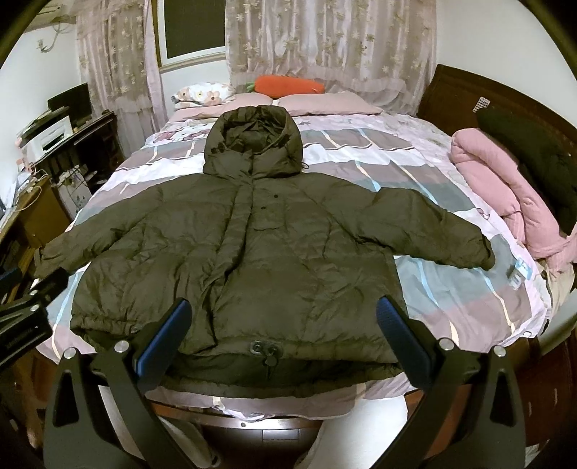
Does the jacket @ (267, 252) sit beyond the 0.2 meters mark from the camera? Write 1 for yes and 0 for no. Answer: 1
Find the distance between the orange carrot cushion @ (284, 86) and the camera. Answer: 1.30 meters
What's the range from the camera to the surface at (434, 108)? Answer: 1.30 meters
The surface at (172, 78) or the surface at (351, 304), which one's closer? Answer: The surface at (351, 304)
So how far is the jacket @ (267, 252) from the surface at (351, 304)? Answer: 0.19 meters
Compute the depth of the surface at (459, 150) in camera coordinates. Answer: 0.72 meters
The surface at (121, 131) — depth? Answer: 1.40 meters
